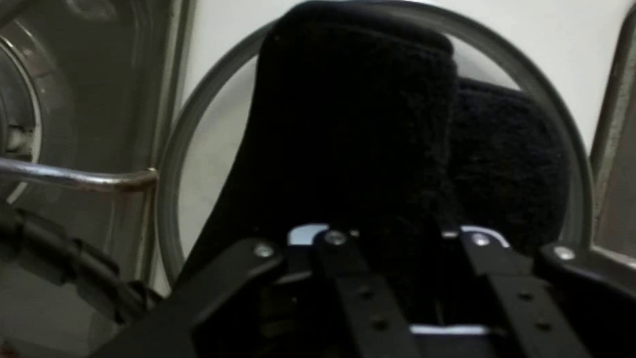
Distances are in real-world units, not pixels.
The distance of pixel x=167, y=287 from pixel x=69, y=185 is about 6.6 cm.
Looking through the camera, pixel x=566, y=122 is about 20.1 cm away.
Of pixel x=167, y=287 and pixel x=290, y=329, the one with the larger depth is pixel x=167, y=287.
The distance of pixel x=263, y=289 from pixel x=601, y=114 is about 16.6 cm.
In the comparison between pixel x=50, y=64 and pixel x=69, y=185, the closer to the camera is pixel x=69, y=185.
